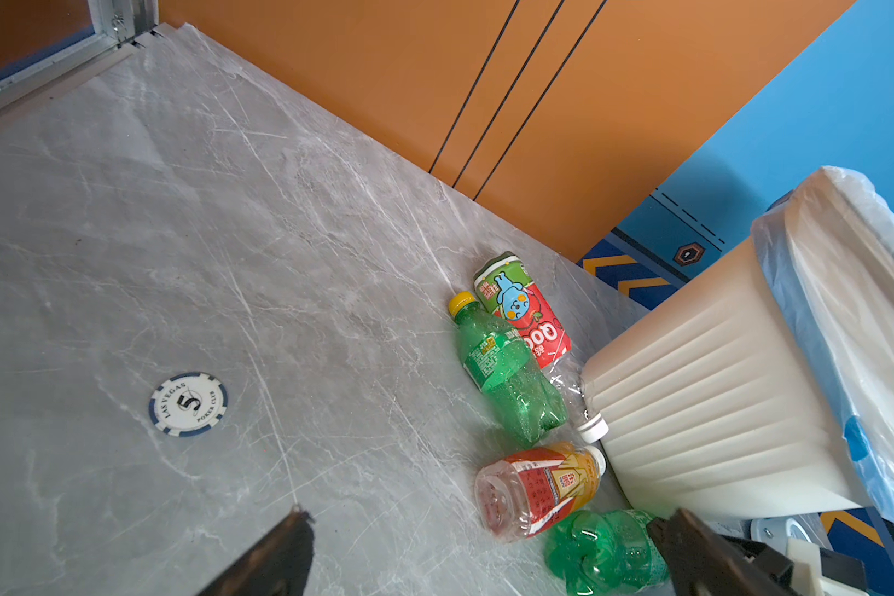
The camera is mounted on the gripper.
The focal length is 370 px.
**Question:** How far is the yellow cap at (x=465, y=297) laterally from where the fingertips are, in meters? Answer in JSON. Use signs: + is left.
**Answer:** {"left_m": 0.02}

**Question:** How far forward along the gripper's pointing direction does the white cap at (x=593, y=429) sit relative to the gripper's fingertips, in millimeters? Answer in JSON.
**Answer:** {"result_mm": 232}

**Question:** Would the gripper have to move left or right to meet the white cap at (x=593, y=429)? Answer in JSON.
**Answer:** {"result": "right"}

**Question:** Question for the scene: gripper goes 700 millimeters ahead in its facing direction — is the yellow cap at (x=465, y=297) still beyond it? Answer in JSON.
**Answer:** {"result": false}

